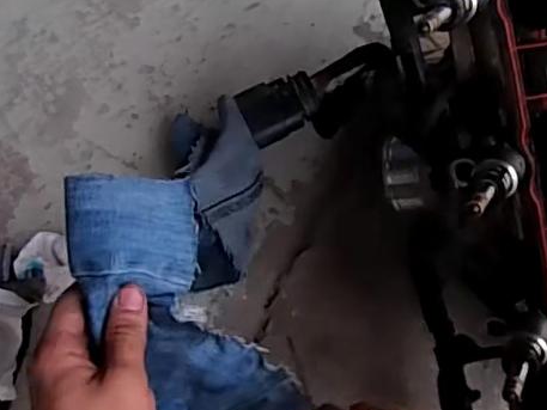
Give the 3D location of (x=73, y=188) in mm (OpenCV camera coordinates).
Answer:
(-115, -10, 379)

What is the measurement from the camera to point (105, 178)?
0.383 m

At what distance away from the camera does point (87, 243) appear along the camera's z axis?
375mm

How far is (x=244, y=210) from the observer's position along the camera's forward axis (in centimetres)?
52.3

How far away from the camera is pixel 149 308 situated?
0.391 meters

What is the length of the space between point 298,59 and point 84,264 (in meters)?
0.308

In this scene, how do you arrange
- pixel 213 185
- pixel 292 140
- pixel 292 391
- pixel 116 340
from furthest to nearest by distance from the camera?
1. pixel 292 140
2. pixel 213 185
3. pixel 292 391
4. pixel 116 340

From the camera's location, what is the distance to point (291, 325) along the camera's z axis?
531 mm

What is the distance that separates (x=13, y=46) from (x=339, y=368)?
41.4cm

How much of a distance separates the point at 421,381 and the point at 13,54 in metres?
0.460

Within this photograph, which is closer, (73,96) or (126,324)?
(126,324)

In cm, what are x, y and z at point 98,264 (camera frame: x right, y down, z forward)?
(-9.7, 3.3, 36.8)

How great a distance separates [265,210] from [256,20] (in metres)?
0.185

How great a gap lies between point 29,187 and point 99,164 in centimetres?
6.5

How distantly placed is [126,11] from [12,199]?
20.3cm

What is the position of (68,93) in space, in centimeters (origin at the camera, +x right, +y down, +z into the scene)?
(-18.7, -10.2, 59.9)

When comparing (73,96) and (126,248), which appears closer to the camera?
(126,248)

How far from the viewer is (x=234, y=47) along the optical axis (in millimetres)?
606

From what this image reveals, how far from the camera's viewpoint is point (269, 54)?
603mm

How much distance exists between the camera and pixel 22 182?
577 millimetres

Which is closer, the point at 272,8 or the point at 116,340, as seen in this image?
the point at 116,340

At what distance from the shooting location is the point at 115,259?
14.43 inches

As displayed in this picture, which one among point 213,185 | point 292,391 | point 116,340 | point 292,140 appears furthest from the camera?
point 292,140
